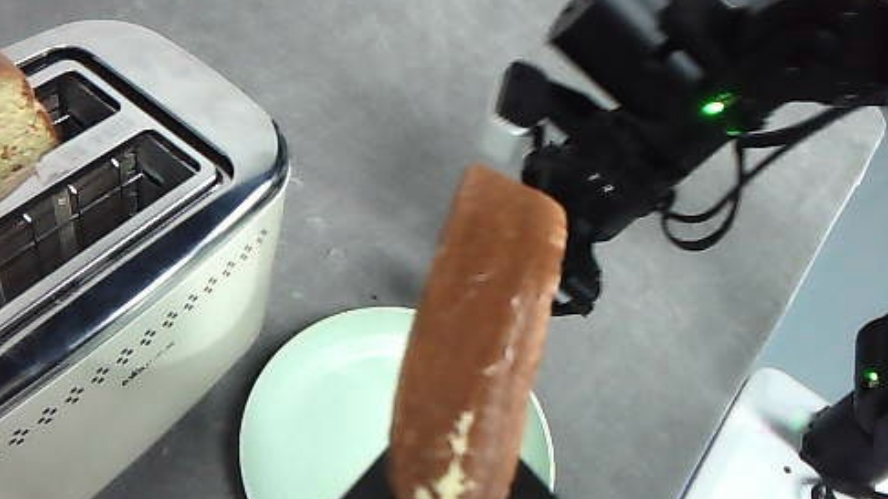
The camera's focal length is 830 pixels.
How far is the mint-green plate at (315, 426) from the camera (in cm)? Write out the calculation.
Physical size ≈ 16.6 cm
Opposite edges: (247, 493), (411, 311)
Size in pixels = sqrt((411 - 247)^2 + (493 - 311)^2) = 245 px
Distance from the camera = focal length * physical size / size in pixels = 830 * 16.6 / 245 = 56.2 cm
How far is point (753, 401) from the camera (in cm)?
65.1
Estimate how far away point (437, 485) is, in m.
0.09
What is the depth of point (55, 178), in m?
0.38
